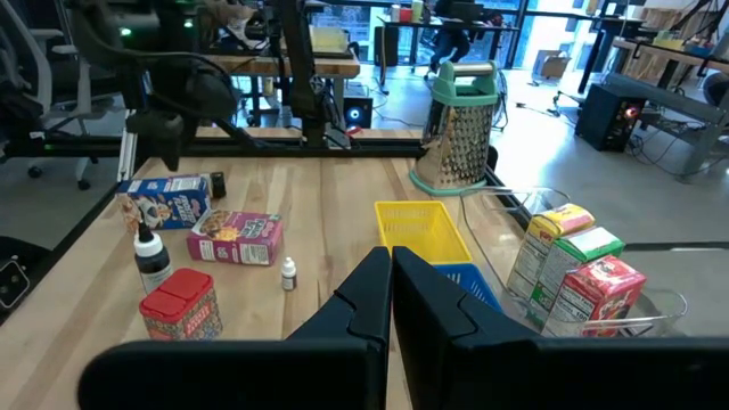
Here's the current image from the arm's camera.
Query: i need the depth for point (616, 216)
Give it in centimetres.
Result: 230.0 cm.
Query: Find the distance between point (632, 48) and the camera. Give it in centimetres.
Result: 296.3 cm.
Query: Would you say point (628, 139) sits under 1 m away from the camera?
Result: No.
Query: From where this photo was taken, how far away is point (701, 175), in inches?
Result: 113.9 in.
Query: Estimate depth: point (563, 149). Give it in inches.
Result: 125.8 in.
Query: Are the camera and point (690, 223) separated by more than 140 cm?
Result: Yes.
